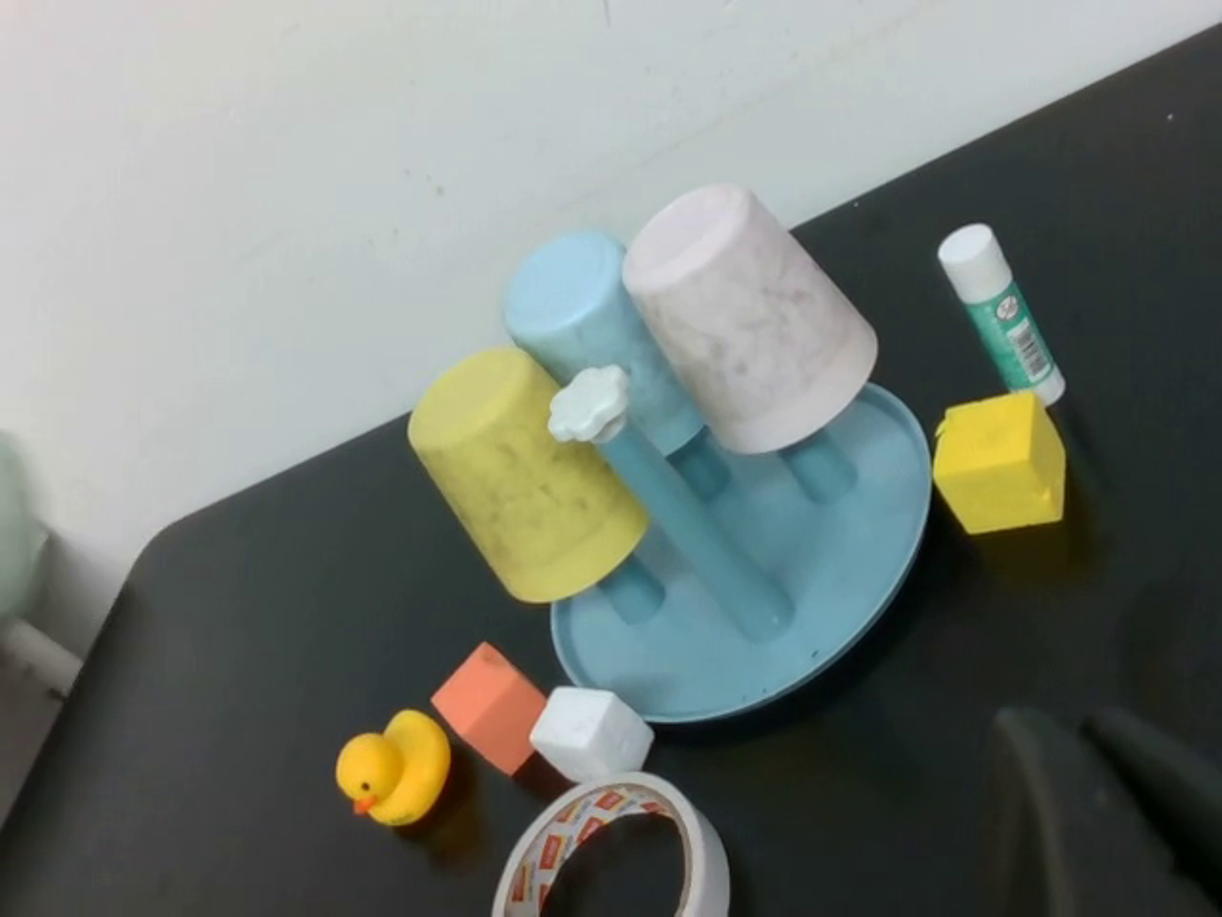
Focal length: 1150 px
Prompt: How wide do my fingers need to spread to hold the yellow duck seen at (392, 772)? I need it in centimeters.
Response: Best guess: 4.2 cm.

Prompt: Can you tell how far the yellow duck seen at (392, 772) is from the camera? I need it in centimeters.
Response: I'd say 45.7 cm.

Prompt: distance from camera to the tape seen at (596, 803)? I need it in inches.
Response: About 15.3 in from the camera.

